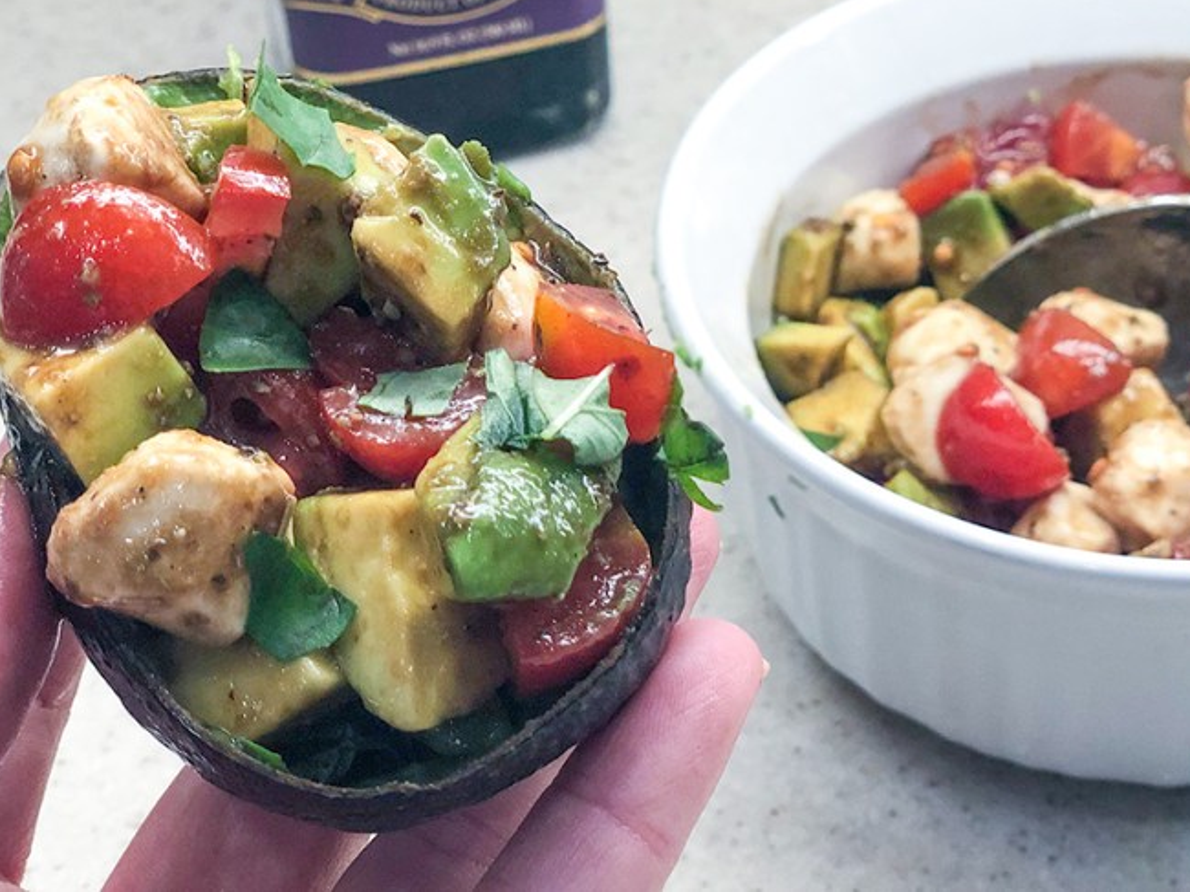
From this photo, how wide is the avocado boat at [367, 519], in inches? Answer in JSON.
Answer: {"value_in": 3.3}
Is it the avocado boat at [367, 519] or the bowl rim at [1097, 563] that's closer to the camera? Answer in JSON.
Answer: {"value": "avocado boat"}
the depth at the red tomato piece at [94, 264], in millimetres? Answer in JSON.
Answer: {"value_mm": 333}
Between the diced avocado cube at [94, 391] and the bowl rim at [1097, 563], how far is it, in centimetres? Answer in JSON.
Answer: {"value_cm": 15.6}
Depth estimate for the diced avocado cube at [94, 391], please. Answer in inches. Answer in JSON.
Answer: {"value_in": 13.2}
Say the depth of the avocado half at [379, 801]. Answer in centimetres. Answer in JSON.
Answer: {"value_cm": 34.4}
